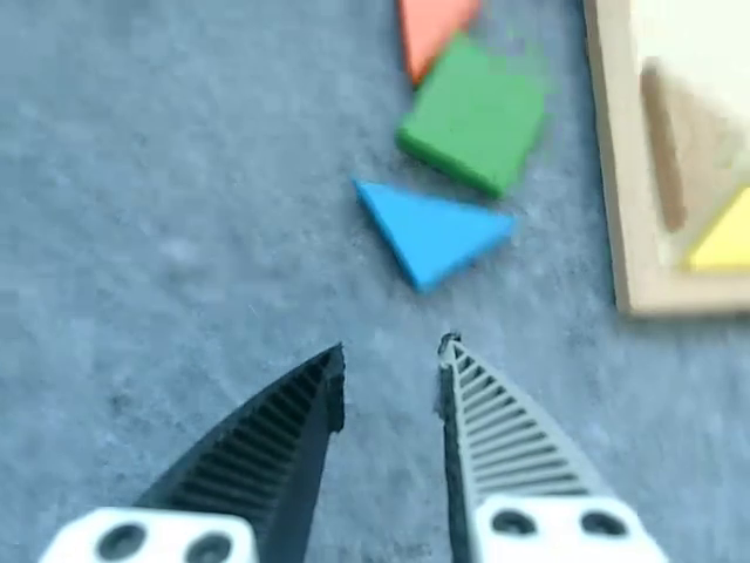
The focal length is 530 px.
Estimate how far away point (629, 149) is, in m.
0.147
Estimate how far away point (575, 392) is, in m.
0.147
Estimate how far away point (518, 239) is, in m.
0.152
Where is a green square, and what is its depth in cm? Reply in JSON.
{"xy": [474, 115], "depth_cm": 14.6}
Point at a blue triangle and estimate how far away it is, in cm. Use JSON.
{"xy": [433, 231], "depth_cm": 14.4}
